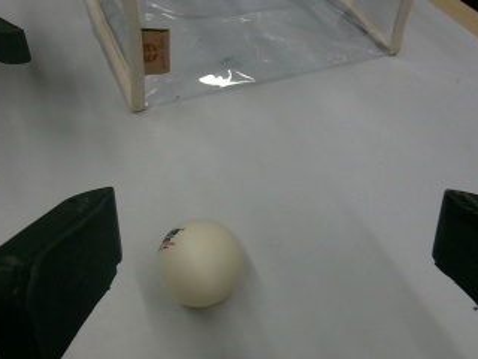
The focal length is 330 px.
1. Could you tell me whether the ball would fit into a gap 0.02m wide? True or false?
False.
2. I want to know how far the ball is from the camera. Roughly is fine.
Around 0.14m.
